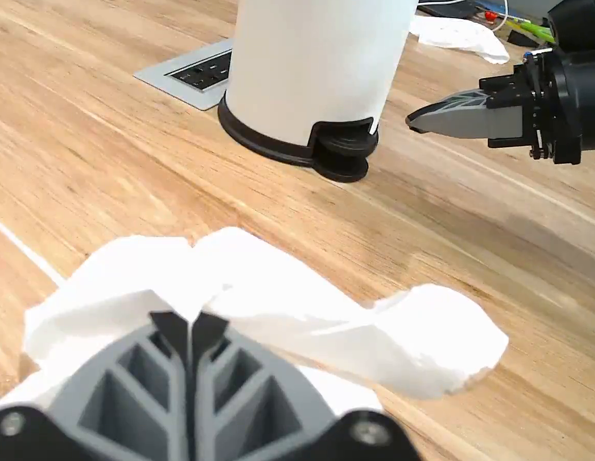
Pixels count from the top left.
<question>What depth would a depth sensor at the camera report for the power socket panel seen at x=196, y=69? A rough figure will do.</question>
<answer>0.63 m.</answer>
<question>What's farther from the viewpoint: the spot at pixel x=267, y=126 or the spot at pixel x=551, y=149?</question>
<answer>The spot at pixel x=267, y=126.</answer>
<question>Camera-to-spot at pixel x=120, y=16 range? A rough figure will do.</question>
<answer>0.73 m.</answer>
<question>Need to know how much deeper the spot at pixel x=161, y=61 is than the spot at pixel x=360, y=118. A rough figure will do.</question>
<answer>0.13 m.</answer>
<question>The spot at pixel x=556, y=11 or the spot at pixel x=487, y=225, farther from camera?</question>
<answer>The spot at pixel x=487, y=225.</answer>
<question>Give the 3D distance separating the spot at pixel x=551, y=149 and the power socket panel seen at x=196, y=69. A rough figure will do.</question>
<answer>0.43 m.</answer>
